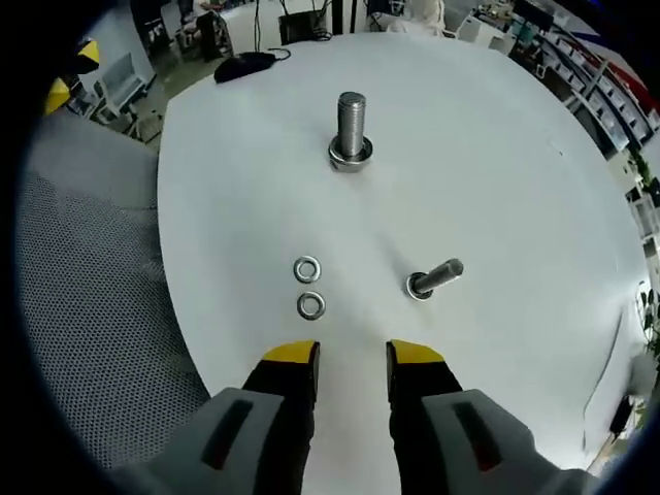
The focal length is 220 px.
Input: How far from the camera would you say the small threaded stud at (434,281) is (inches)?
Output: 4.2 inches
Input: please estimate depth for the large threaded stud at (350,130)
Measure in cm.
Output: 14.0 centimeters
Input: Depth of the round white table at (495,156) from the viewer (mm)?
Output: 193 millimeters
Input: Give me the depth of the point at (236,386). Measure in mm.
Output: 122 millimeters
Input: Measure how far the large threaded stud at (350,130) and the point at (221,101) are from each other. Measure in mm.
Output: 239 millimeters
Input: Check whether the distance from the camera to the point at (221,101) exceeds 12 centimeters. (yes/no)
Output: yes
